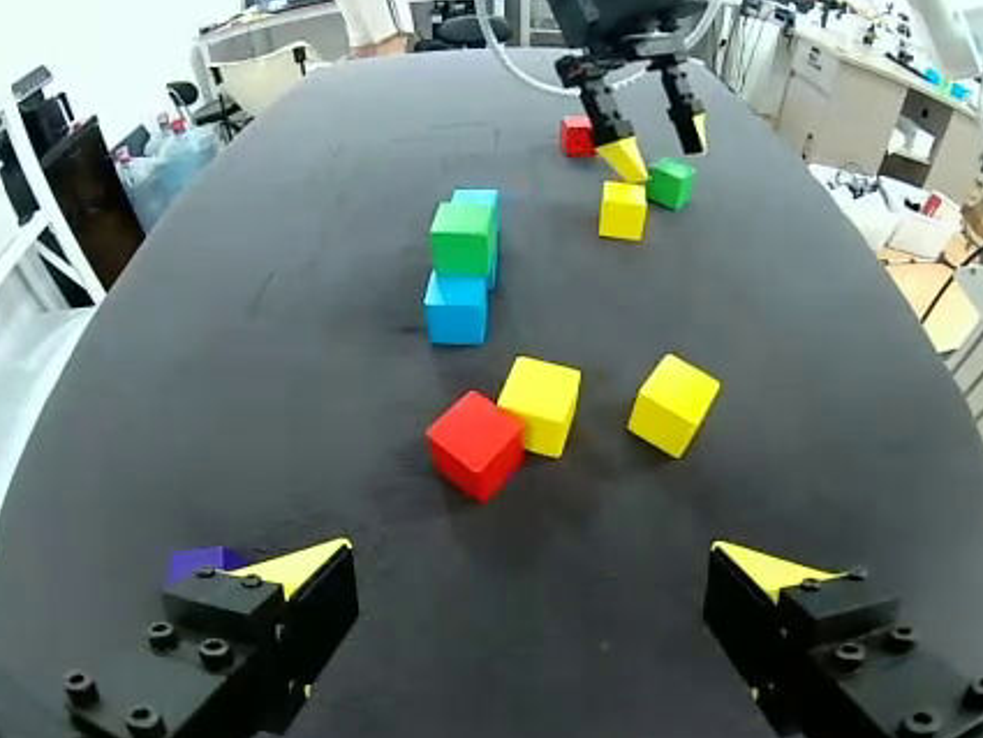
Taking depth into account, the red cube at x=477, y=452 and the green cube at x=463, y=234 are 11.2 centimetres apart.
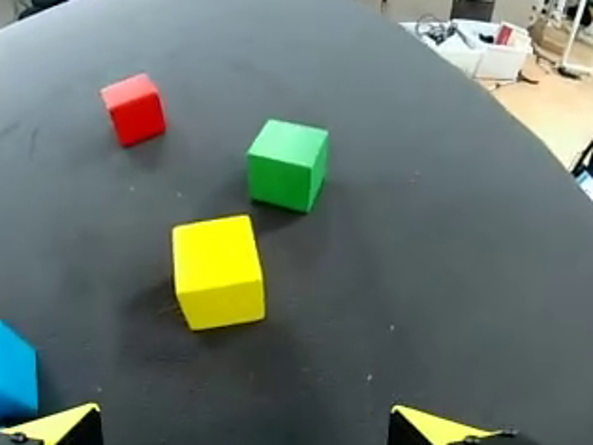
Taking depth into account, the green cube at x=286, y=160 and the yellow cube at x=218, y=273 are 6.2 centimetres apart.
